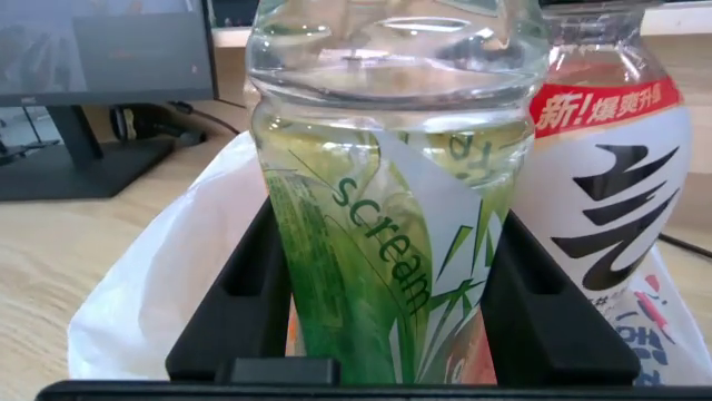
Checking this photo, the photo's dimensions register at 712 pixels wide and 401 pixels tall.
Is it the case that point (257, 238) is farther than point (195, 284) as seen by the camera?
No

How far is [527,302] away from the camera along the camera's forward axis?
79 mm

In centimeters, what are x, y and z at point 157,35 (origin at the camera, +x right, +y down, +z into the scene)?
(-24.7, -20.7, 45.1)

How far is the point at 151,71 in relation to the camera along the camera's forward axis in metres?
0.463

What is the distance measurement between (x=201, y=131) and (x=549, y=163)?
63.5cm

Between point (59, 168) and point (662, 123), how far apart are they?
68.2 centimetres

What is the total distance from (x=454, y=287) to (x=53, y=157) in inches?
27.63

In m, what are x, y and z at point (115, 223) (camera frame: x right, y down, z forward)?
(-0.274, 0.026, 0.413)

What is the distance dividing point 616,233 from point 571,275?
2.0cm

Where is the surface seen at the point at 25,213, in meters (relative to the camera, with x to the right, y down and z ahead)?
(-0.404, 0.015, 0.442)

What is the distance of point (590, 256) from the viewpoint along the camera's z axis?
0.381 feet

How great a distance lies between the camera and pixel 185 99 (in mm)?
470

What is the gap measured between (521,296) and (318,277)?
0.151ft

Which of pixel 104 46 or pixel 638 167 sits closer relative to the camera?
pixel 638 167

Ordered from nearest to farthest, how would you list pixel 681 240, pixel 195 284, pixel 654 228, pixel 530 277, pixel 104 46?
1. pixel 530 277
2. pixel 654 228
3. pixel 195 284
4. pixel 681 240
5. pixel 104 46

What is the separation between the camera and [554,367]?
0.215 ft

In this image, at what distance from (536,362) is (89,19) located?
588 mm

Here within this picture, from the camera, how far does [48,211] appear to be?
17.55 inches

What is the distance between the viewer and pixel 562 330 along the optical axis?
7.2 cm

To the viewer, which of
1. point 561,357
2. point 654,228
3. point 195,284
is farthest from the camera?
point 195,284

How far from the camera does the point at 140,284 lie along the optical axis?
0.159 metres

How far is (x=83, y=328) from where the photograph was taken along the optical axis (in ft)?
0.502

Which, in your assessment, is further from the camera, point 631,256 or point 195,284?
point 195,284
